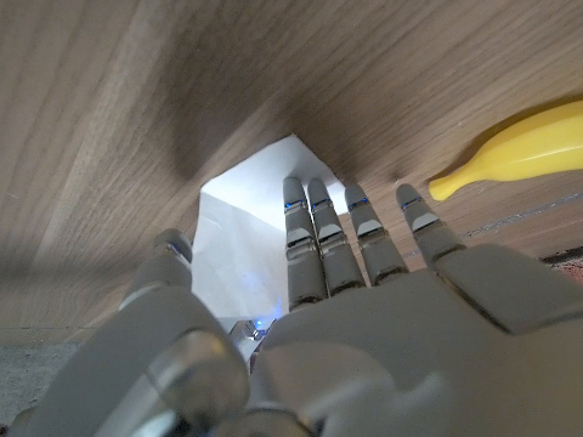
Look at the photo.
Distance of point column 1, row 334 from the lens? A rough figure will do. approximately 15 in
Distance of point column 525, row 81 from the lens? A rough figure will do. approximately 4 in
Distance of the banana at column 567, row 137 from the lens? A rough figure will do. approximately 5 in
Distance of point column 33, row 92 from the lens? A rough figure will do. approximately 4 in
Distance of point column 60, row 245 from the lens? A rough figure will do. approximately 8 in
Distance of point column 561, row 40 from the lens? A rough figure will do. approximately 4 in
